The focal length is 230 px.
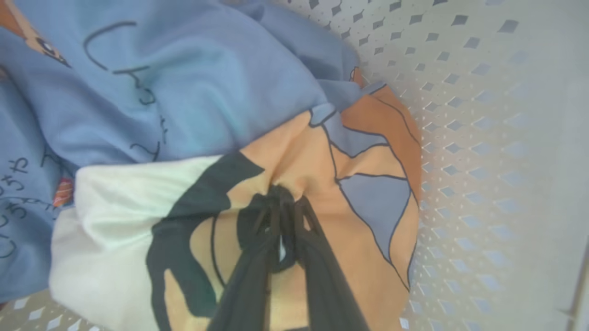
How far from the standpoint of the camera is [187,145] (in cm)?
8.3

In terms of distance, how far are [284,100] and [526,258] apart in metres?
0.116

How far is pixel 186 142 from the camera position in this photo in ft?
0.273

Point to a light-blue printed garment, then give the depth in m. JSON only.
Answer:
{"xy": [184, 92], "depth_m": 0.078}

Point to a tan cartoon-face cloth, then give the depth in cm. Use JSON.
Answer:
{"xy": [295, 152], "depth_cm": 8.4}

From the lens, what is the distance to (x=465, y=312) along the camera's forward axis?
0.107 metres

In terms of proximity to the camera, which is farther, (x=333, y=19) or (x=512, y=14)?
(x=333, y=19)

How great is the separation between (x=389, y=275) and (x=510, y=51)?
10.9 centimetres

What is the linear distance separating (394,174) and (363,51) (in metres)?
0.072

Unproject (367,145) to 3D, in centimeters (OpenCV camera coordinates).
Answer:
(3.3, -0.7, 10.0)

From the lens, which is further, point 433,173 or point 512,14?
point 433,173

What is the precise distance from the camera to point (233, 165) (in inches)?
3.18

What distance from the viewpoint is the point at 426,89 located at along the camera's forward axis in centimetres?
11.9

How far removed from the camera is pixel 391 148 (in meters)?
0.106

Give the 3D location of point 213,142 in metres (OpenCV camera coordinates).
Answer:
(-0.029, -0.007, 0.082)

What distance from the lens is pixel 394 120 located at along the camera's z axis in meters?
0.111

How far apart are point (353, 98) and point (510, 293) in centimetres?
10.7

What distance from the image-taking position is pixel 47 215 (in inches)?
4.20

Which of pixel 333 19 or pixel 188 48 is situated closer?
pixel 188 48
